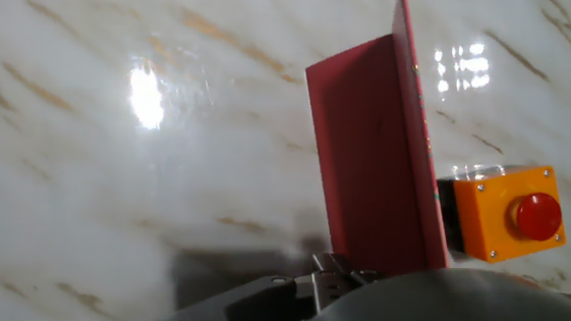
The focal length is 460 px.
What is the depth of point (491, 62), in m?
0.468
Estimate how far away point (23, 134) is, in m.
0.394
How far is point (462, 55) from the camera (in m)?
0.463
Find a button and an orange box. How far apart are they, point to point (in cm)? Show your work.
Button: at (535, 216), depth ~ 38.2 cm
Orange box: at (500, 217), depth ~ 39.6 cm
Offset in the image plane ~ 2.2 cm
Depth offset = 39.6 - 38.2 = 1.4 cm
Straight-line distance = sqrt(offset in the image plane**2 + depth offset**2) = sqrt(2.2**2 + 1.4**2) = 2.6 cm
